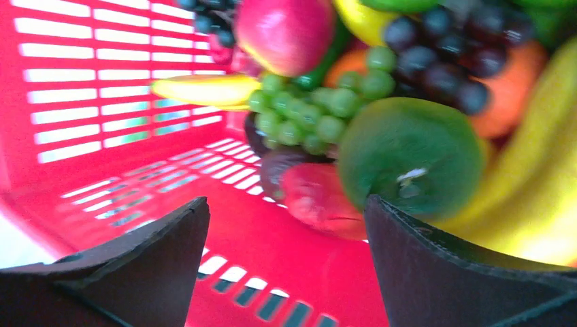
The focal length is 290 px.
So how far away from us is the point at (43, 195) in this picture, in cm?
about 22.7 cm

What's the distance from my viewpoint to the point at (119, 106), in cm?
about 27.1 cm

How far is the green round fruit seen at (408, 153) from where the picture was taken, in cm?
about 14.3 cm

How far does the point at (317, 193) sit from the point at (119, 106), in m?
about 0.207 m

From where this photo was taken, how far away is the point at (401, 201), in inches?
about 5.9 in

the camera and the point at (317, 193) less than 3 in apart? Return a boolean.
false

